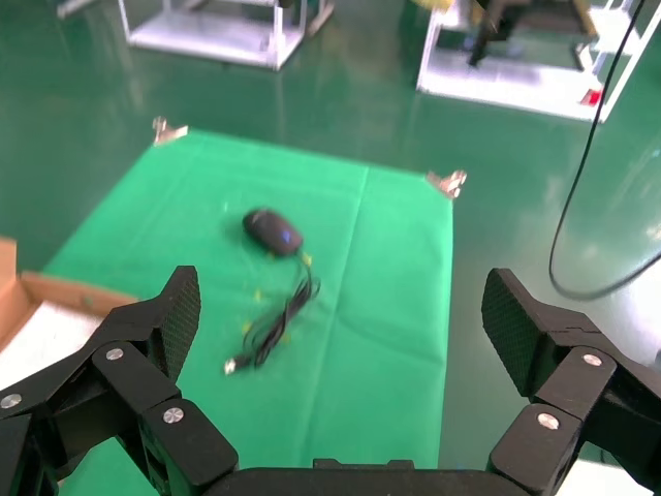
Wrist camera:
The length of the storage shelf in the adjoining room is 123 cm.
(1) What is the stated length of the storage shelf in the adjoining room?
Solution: 123 cm
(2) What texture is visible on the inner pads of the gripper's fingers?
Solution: The inner pads have a fine, textured grid-like pattern.
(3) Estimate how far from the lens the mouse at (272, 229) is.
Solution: 26 in from the camera.
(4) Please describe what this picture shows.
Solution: A black two-fingered gripper is positioned above a green-covered table on which a dark computer mouse lies with its cable bundled, with a cardboard box at the left and a glossy green floor beyond.
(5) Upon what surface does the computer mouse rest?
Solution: A green cloth-covered table
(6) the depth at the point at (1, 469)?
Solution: Estimated at 3 in.
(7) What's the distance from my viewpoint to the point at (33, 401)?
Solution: About 4 in from the camera.
